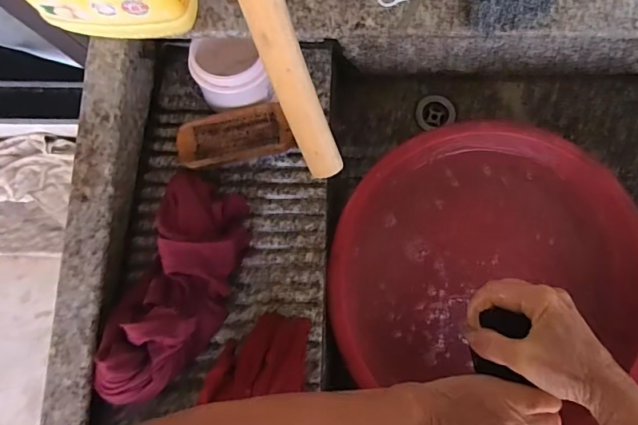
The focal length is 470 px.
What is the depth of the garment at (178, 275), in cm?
46.7
